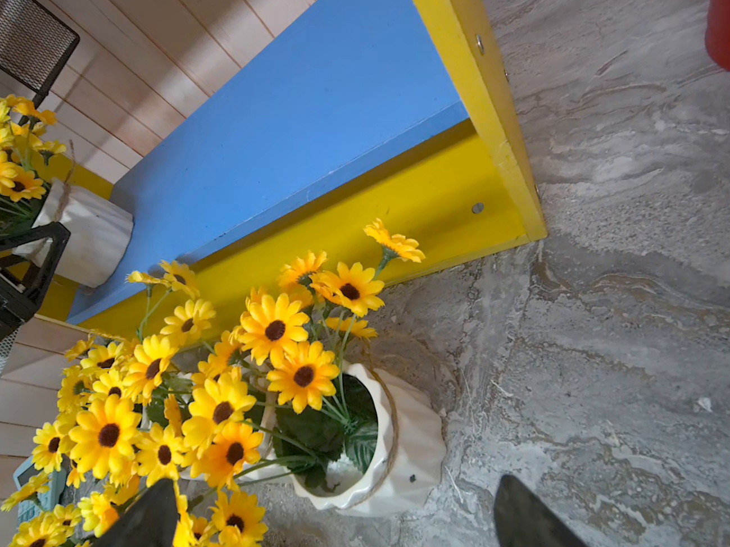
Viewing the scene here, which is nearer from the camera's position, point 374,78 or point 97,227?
point 374,78

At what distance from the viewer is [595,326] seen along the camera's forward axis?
0.253m

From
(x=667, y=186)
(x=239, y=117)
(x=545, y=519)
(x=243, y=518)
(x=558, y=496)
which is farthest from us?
(x=239, y=117)

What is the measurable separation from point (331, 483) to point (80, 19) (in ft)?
2.145

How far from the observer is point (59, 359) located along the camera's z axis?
78.1cm

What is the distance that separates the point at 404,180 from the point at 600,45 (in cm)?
18.5

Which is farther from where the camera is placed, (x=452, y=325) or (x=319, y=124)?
(x=452, y=325)

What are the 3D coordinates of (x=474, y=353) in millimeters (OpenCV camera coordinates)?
(81, 57, 290)

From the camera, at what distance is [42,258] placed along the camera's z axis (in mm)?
334

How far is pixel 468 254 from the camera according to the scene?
31.5 centimetres

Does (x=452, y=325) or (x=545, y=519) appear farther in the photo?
(x=452, y=325)

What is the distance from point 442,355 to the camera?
0.993ft

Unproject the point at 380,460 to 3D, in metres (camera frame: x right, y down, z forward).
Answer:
(0.008, 0.100, 0.214)

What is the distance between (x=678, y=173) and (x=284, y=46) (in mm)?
322

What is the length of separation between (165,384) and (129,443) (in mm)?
32

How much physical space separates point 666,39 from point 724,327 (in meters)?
0.206

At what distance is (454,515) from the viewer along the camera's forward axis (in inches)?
10.04

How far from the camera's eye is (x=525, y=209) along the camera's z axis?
26.4cm

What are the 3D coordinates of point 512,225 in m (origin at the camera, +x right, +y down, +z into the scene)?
(0.112, -0.034, 0.300)

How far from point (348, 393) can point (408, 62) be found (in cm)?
19.7

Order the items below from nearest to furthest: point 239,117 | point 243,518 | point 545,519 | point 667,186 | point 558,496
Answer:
point 545,519
point 243,518
point 558,496
point 667,186
point 239,117

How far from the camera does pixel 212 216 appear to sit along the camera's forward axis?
0.310 metres

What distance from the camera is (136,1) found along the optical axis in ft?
1.620
